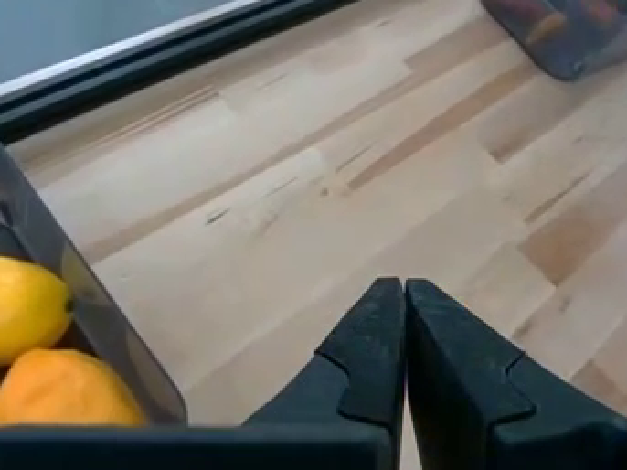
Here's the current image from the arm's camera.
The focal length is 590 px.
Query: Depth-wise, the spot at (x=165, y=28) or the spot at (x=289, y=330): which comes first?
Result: the spot at (x=289, y=330)
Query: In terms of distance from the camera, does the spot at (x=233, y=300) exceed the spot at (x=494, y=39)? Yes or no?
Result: no
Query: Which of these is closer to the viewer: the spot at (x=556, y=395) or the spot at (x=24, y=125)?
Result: the spot at (x=556, y=395)
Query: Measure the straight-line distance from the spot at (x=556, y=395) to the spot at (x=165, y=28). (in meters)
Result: 0.415 metres
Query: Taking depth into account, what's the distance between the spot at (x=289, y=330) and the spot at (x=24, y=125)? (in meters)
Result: 0.202 metres
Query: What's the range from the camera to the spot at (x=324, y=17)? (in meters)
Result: 0.468 metres
